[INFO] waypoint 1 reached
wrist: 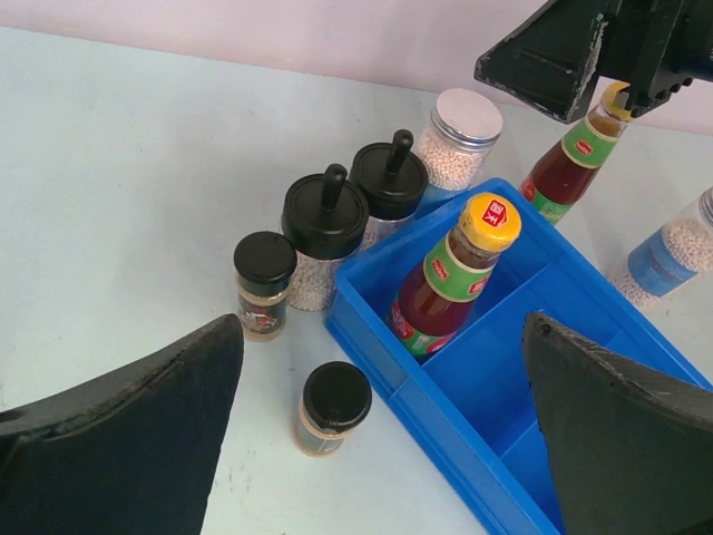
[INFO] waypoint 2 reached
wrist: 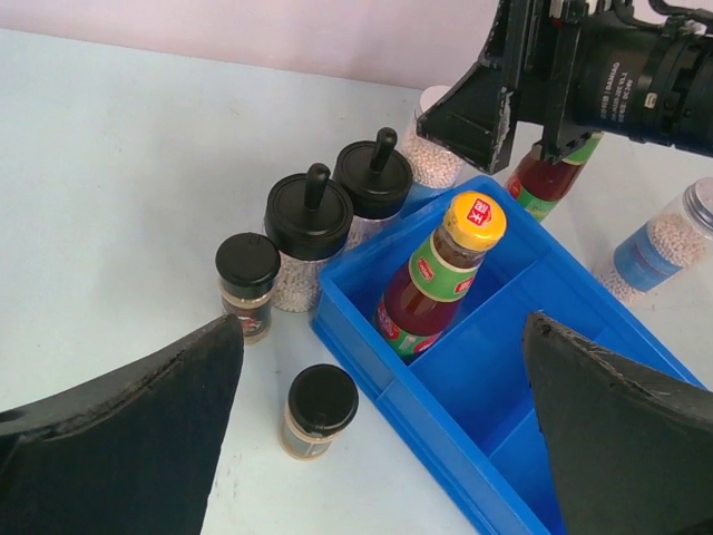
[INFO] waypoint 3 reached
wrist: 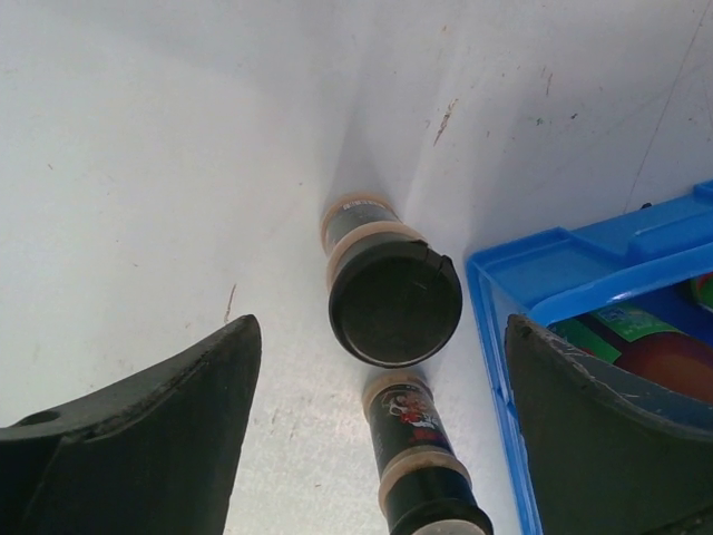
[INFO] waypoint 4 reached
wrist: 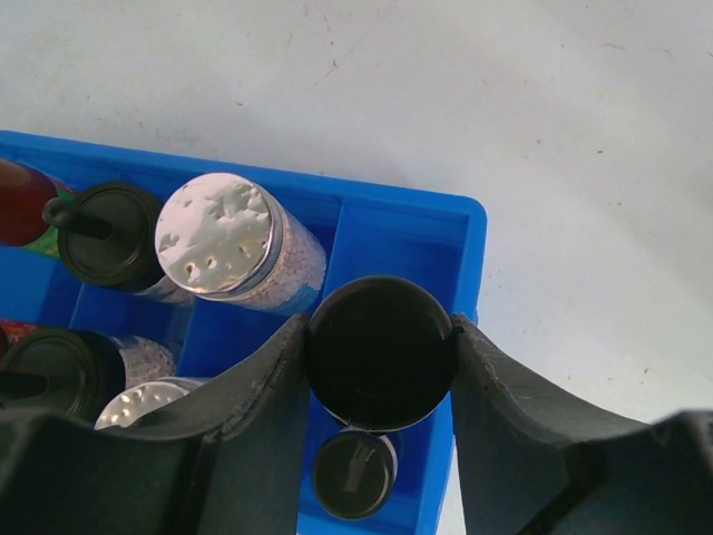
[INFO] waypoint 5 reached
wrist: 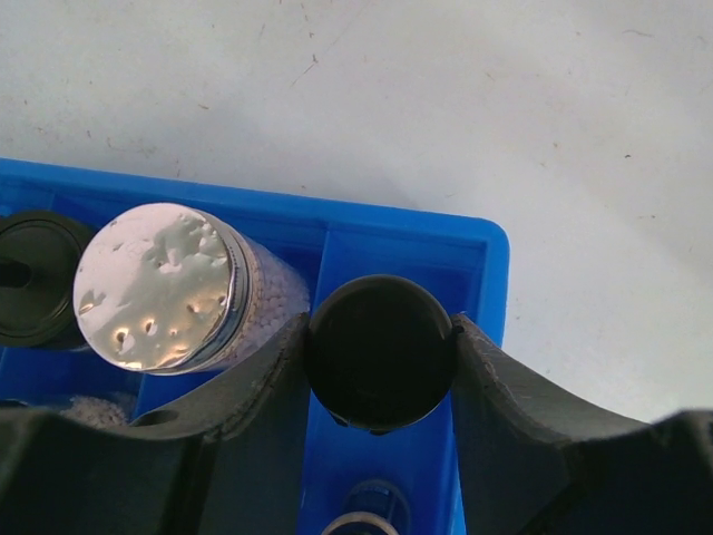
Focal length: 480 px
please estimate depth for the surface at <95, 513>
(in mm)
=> 43
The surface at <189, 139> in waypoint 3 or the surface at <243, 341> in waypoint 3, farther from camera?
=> surface at <189, 139> in waypoint 3
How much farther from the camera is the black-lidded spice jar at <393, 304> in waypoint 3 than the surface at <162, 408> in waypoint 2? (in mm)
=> 44
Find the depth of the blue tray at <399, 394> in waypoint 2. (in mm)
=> 344
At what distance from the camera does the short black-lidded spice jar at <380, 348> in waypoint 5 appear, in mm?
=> 126
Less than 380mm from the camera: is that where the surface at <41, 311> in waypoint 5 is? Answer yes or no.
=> yes
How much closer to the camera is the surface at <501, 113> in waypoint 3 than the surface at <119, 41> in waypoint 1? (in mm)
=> 313
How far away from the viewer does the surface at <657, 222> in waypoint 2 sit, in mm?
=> 424
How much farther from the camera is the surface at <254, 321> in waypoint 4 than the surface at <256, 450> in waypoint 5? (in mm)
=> 284
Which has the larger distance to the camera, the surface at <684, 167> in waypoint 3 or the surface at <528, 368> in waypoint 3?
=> surface at <684, 167> in waypoint 3
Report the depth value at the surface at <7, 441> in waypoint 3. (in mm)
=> 53
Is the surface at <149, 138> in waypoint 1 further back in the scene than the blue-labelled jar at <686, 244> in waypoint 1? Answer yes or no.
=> yes
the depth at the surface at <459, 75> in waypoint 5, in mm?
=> 330
